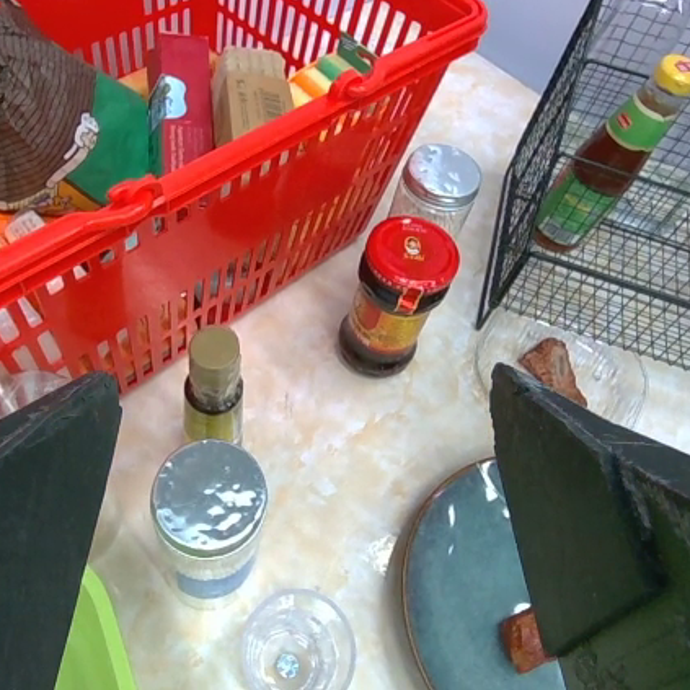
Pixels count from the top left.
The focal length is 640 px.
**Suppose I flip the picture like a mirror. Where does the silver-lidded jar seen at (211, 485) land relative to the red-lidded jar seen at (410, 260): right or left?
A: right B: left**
A: right

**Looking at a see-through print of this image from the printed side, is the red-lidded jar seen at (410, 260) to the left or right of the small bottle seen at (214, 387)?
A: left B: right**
B: right

